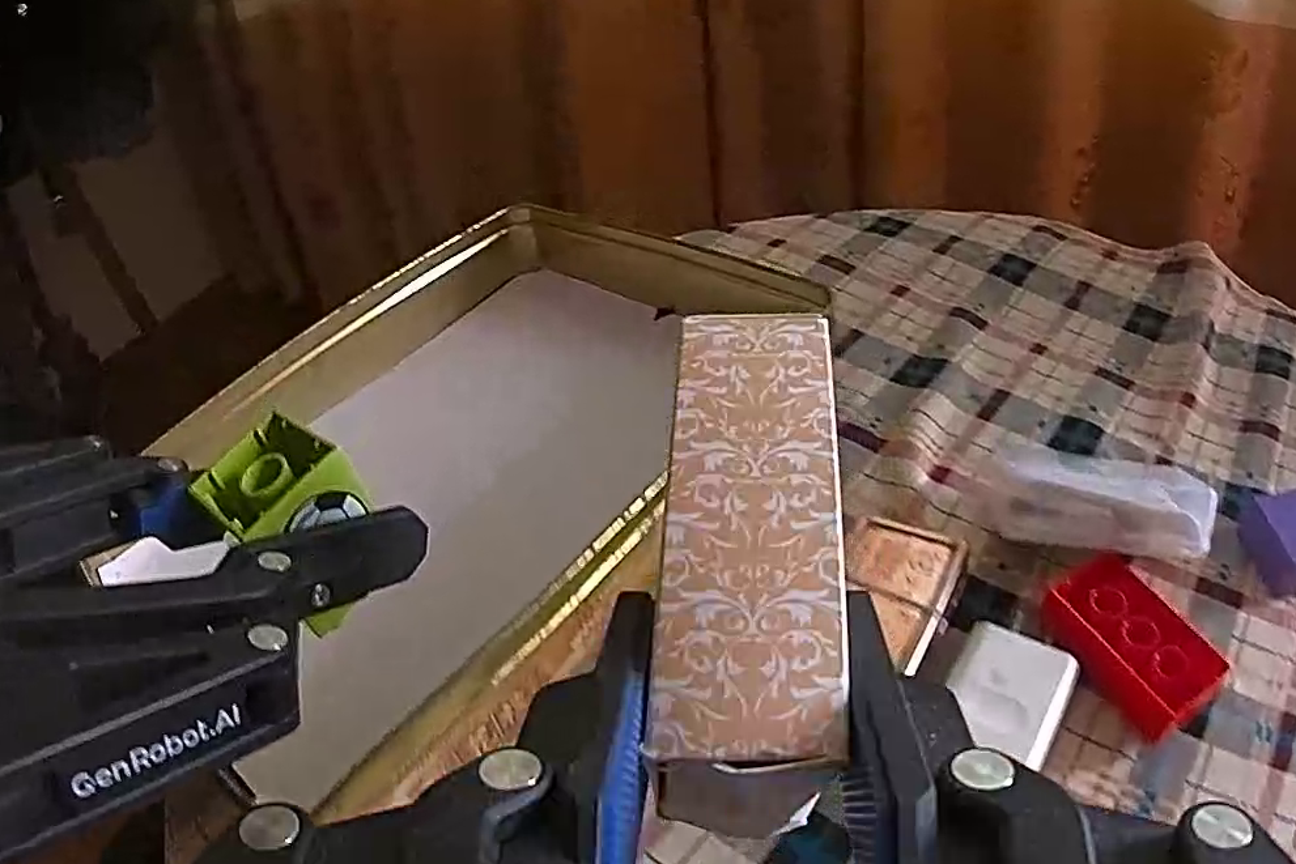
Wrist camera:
Confirm or deny: the patterned box at (752,680) is wider than 0.01 metres. Answer: Yes.
What's the straight distance from the purple cube at (1290,532) over to the patterned box at (752,680)? A rough figure will do. Answer: 0.27 metres.
